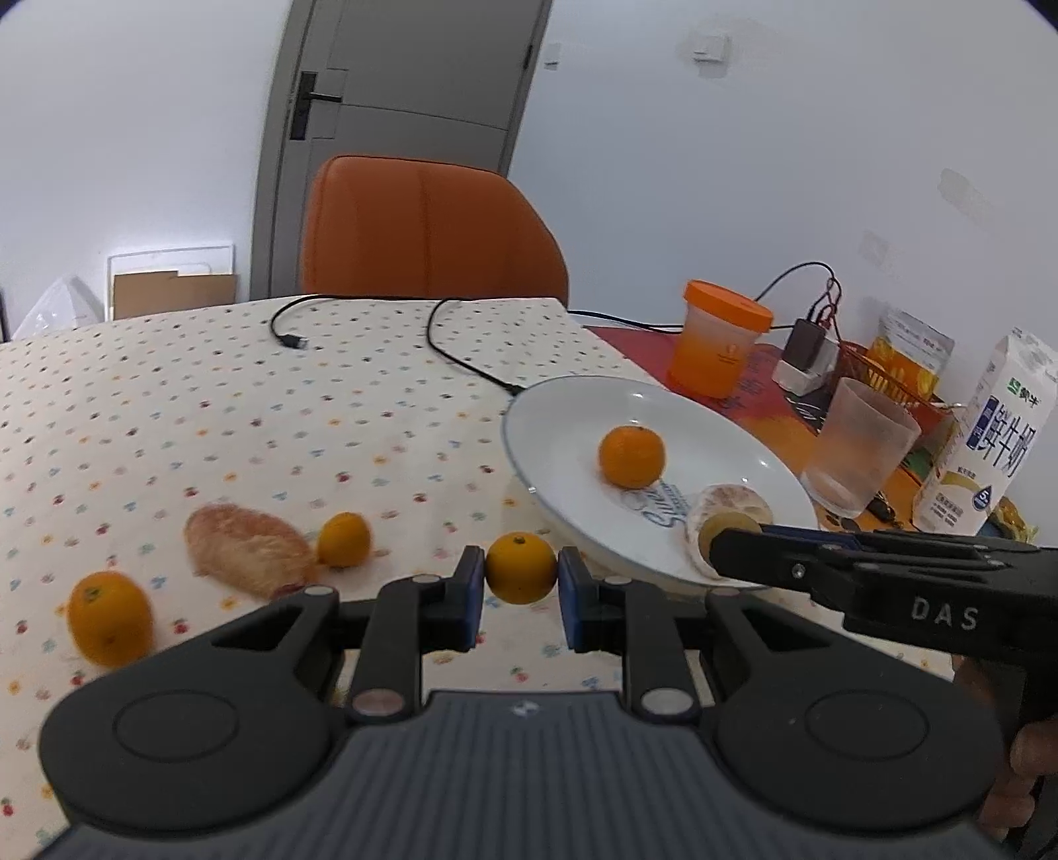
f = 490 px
[request] Would it be wrong to say the part of the milk carton at 942,509 is in the left half of the picture?
[reply] Yes
[request] If a robot wrongly reported which side of the larger orange at 629,452 the frosted cup is on, what did it report, left or right?
[reply] Left
[request] For someone standing behind the camera and facing the same way, is the larger orange at 629,452 to their left or right of the frosted cup?
[reply] Left
